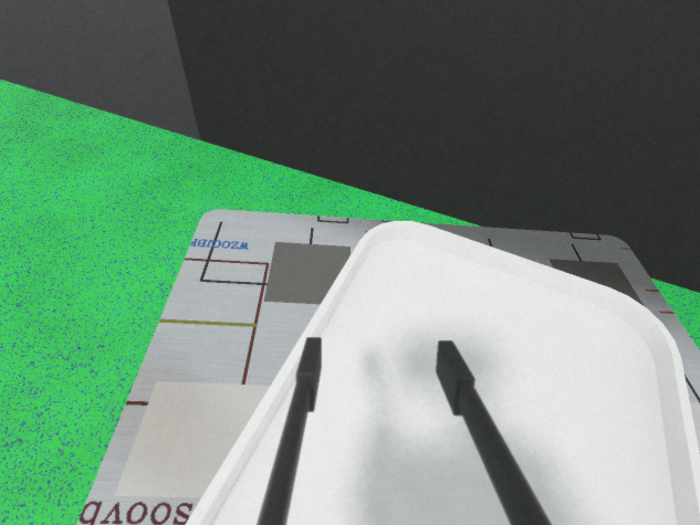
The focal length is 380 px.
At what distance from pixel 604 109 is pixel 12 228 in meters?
0.68

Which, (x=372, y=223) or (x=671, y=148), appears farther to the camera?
(x=671, y=148)

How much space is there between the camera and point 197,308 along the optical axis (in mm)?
256

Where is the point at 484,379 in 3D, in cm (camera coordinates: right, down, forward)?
(8.4, 7.3, 23.5)

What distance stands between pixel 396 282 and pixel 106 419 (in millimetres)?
197

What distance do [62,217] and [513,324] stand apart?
14.12 inches

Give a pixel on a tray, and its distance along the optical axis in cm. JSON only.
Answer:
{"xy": [534, 374], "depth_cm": 24.0}

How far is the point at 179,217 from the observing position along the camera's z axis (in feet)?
1.03

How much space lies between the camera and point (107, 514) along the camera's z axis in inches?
6.98

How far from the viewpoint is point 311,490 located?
188 mm

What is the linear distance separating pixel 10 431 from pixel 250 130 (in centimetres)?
67.5

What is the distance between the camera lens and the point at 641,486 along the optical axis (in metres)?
0.20

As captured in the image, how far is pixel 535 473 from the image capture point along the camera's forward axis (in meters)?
0.20

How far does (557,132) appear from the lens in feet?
1.84

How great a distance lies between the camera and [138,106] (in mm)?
1695

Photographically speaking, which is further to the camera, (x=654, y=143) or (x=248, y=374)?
(x=654, y=143)

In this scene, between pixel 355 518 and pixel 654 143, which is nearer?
pixel 355 518

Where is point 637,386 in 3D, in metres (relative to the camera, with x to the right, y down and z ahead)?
(0.184, 0.080, 0.241)
